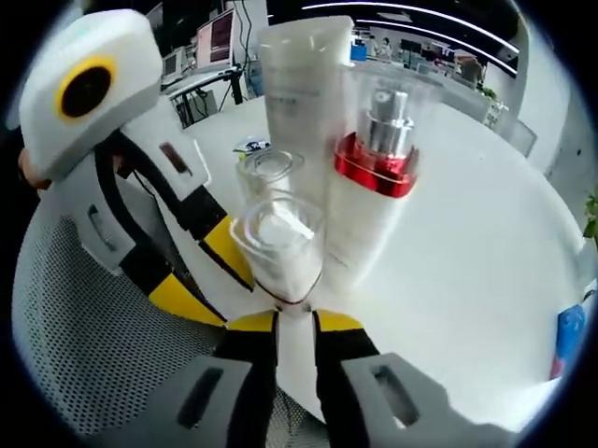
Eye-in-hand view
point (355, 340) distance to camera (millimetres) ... 70
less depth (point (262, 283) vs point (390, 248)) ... point (262, 283)
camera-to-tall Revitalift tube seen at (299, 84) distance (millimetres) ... 73
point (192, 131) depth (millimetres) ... 442
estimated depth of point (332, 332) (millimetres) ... 77
